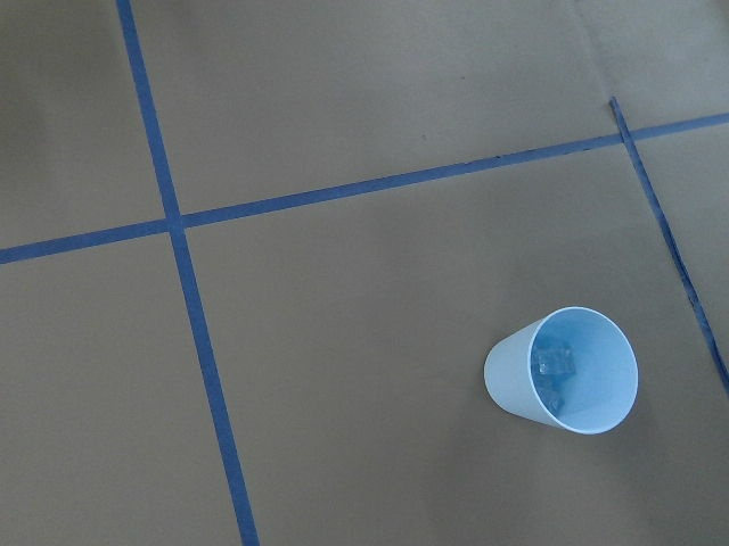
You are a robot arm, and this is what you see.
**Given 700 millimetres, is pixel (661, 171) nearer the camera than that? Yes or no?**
yes

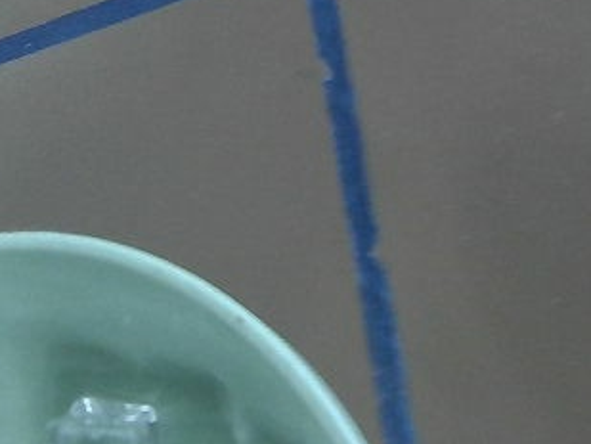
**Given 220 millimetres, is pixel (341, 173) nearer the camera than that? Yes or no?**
no

